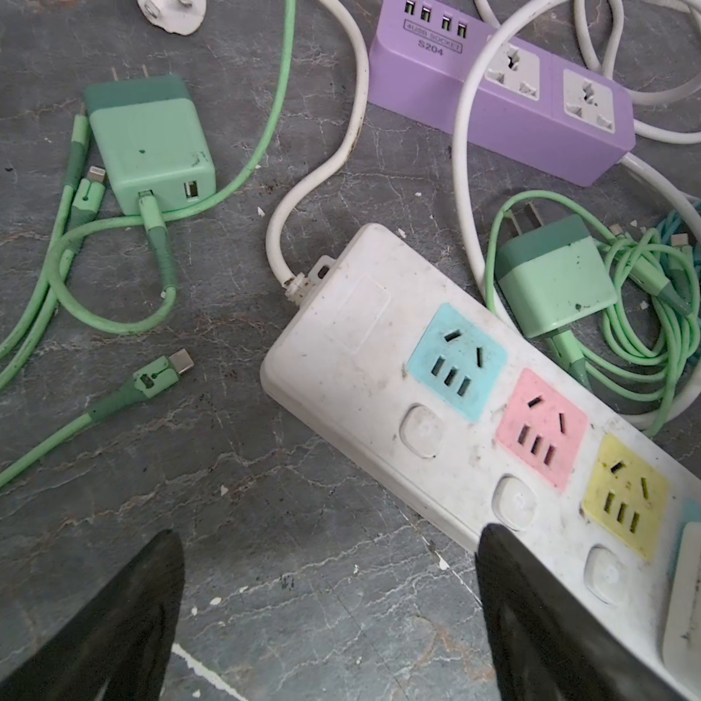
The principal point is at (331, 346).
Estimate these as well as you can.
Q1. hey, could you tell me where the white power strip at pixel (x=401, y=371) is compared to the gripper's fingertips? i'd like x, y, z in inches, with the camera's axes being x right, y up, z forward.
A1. [1.0, 1.5, 2.1]

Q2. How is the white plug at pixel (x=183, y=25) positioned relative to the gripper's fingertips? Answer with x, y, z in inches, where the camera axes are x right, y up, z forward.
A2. [-3.0, 7.8, 4.2]

